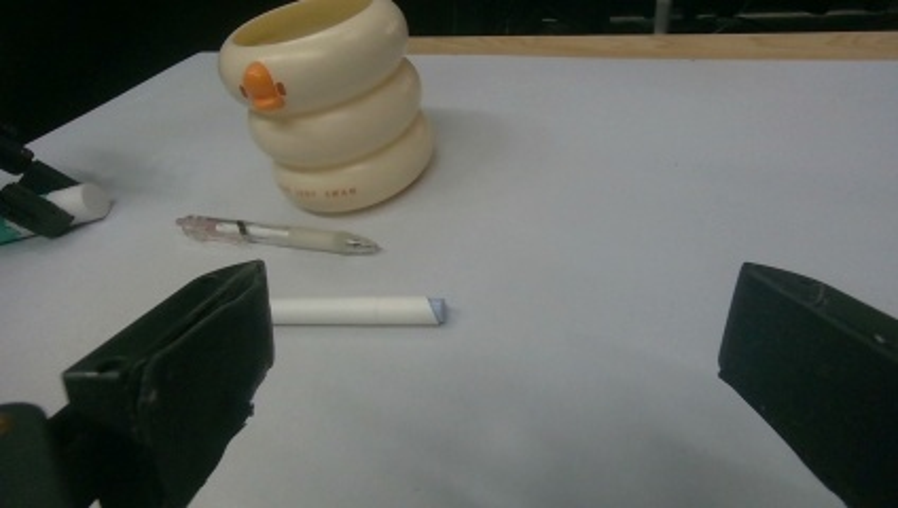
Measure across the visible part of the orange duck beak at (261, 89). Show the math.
Physical span ≈ 2.3 cm
Edge pixels: (243, 71), (279, 107)
Span in the image = √((279 − 243)² + (107 − 71)²) = 51 px
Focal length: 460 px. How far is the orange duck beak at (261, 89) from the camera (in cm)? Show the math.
Distance from the camera = focal length × physical span ÷ span in the image = 460 × 2.3 ÷ 51 = 20.7 cm
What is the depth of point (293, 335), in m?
0.217
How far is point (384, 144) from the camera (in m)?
0.251
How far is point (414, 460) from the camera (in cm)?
16.3
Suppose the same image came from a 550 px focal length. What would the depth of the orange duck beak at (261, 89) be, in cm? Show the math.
Distance from the camera = focal length × physical span ÷ span in the image = 550 × 2.3 ÷ 51 = 24.8 cm
